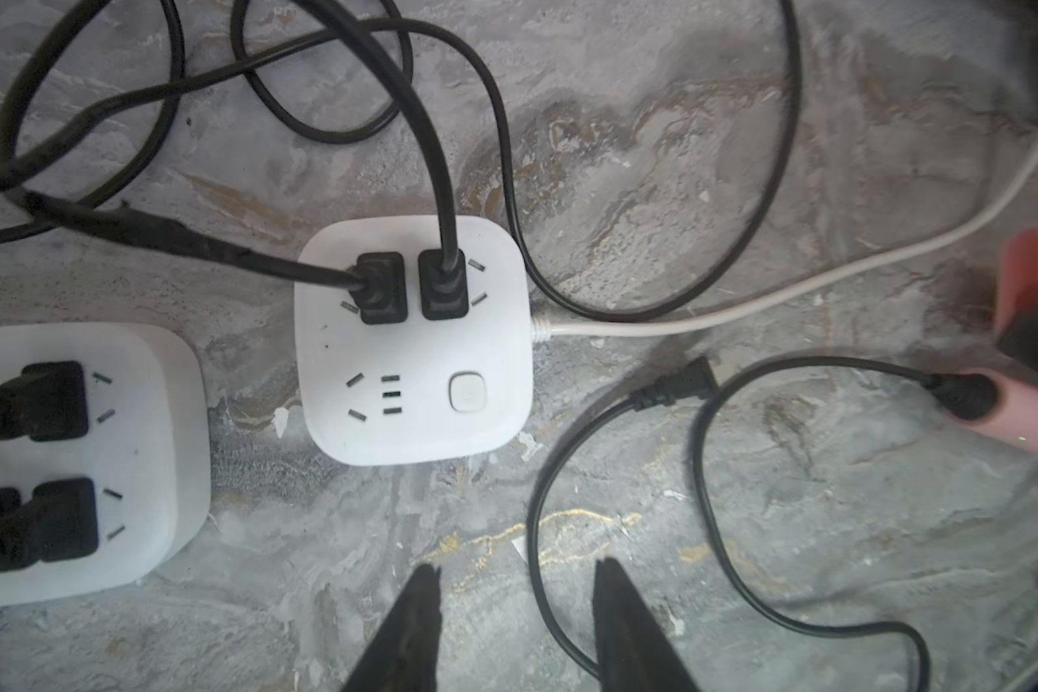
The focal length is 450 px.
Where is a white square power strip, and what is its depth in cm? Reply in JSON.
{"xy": [416, 391], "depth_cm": 18.5}
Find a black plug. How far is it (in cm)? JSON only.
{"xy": [35, 405], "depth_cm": 15.1}
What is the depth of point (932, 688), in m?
0.258
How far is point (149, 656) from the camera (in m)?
0.196
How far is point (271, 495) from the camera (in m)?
0.205
